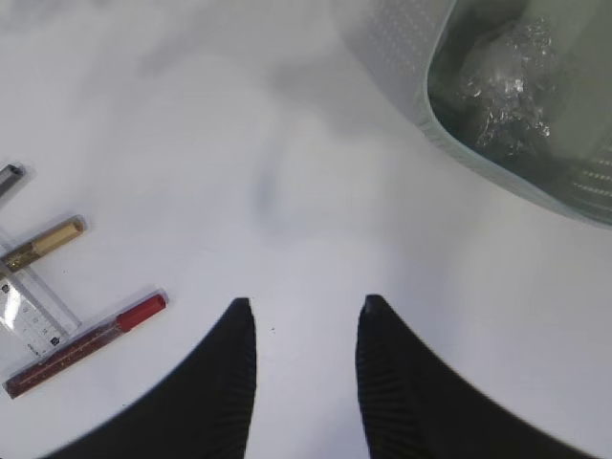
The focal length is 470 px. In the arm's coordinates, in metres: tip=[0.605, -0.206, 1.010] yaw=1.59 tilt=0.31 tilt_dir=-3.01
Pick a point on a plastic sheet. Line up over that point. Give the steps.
Plastic sheet: pixel (502, 76)
Spot straight below the gripper: (308, 210)
Error right in the image: about 0.120 m
Error up in the image: about 0.088 m
Image right, in the arm's axes = (cos(yaw), sin(yaw)) = (cos(1.59), sin(1.59)) = (-0.019, 1.000)
Image up, in the arm's axes = (-sin(yaw), cos(yaw)) = (-1.000, -0.019)
Move = error right * image right + error up * image up = 0.120 * (-0.019, 1.000) + 0.088 * (-1.000, -0.019) = (-0.090, 0.118) m
Target = tip + move = (0.605, -0.206) + (-0.090, 0.118) = (0.515, -0.088) m
Distance to move = sqrt((-0.090)^2 + 0.118^2) = 0.148 m
Already lined up (within 0.02 m)? 0.148 >= 0.02, so no
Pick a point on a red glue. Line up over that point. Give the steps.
Red glue: pixel (87, 335)
Spot straight below the gripper: (308, 210)
Error right in the image: about -0.158 m
Error up in the image: about -0.088 m
Image right, in the arm's axes = (cos(yaw), sin(yaw)) = (cos(1.59), sin(1.59)) = (-0.019, 1.000)
Image up, in the arm's axes = (-sin(yaw), cos(yaw)) = (-1.000, -0.019)
Move = error right * image right + error up * image up = -0.158 * (-0.019, 1.000) + (-0.088) * (-1.000, -0.019) = (0.091, -0.156) m
Target = tip + move = (0.605, -0.206) + (0.091, -0.156) = (0.696, -0.362) m
Distance to move = sqrt(0.091^2 + (-0.156)^2) = 0.181 m
Already lined up (within 0.02 m)? 0.181 >= 0.02, so no
